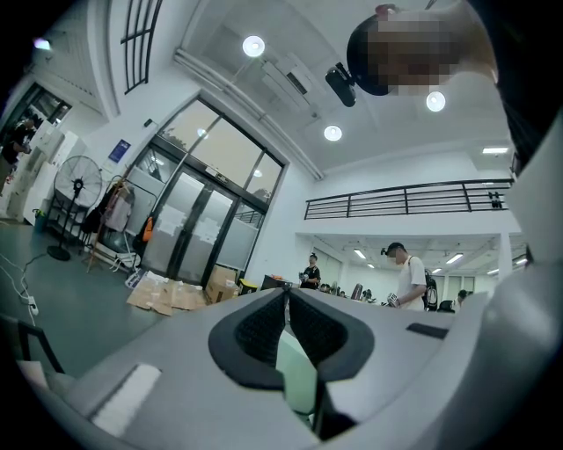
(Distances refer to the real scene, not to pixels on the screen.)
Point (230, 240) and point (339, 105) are 4.61 metres apart.
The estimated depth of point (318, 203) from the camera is 4.08 metres.
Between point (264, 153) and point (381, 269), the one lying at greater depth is point (381, 269).
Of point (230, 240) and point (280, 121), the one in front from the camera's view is point (230, 240).
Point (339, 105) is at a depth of 2.75 metres.
